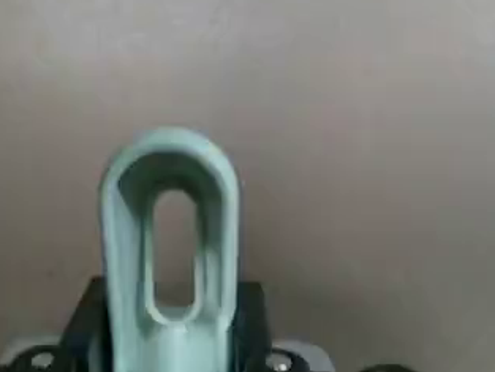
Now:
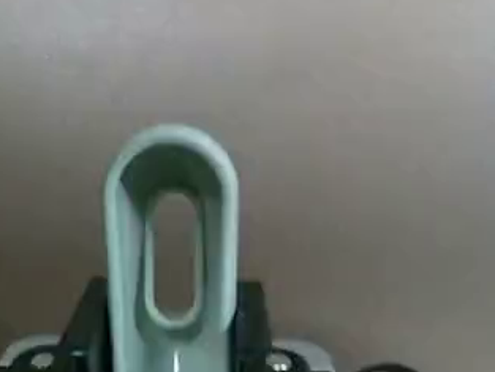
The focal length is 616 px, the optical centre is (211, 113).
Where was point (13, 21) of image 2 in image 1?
[35, 25]
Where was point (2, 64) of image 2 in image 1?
[25, 67]
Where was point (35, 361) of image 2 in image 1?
on the gripper
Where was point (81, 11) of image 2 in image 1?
[100, 17]
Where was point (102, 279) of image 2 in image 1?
on the gripper
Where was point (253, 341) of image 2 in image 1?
on the gripper
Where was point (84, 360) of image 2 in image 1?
on the gripper
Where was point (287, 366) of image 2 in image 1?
on the gripper
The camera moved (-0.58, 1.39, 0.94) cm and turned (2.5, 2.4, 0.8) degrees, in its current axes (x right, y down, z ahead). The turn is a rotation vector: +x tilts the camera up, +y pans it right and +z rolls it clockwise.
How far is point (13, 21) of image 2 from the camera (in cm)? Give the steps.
In image 1: (35, 25)
Lens distortion: small
With the camera's turn undone = (35, 25) rotated by (-2.5, -2.4, -0.8) degrees = (7, 54)
Disparity in y = 54 - 21 = 33 px
Pixels from centre = 54 - 113 = -59 px
Depth = (focal length * move down - pixels from centre * move ahead) / disparity = (616 * 1.39 - (-59) * 0.94) / 33 = (856.24 - (-55.46)) / 33 = 911.7 / 33 = 27.6 cm
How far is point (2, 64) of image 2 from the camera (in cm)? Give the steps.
In image 1: (25, 67)
Lens distortion: small
With the camera's turn undone = (25, 67) rotated by (-2.5, -2.4, -0.8) degrees = (-4, 96)
Disparity in y = 96 - 64 = 32 px
Pixels from centre = 96 - 113 = -17 px
Depth = (focal length * move down - pixels from centre * move ahead) / disparity = (616 * 1.39 - (-17) * 0.94) / 32 = (856.24 - (-15.98)) / 32 = 872.22 / 32 = 27.3 cm
